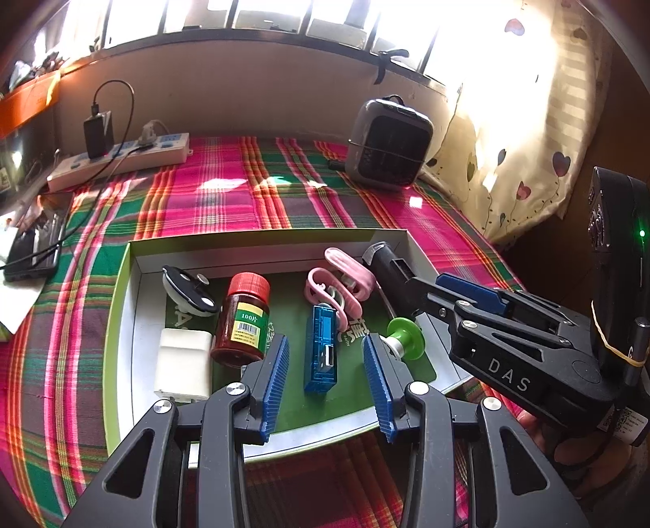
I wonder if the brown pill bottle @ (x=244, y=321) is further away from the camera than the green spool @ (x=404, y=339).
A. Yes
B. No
B.
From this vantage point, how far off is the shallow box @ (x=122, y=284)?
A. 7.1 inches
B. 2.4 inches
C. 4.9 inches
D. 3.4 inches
C.
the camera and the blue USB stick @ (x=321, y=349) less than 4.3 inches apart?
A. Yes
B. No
B.
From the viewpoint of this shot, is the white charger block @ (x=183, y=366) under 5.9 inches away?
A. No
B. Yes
B.
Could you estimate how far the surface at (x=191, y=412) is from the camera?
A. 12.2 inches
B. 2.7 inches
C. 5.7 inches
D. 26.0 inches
B.
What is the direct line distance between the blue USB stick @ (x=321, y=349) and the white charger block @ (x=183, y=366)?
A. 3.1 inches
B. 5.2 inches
A.
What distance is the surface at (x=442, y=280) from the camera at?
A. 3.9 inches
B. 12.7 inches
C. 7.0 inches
C.
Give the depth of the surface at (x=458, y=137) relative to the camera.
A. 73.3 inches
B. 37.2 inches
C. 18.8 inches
C.
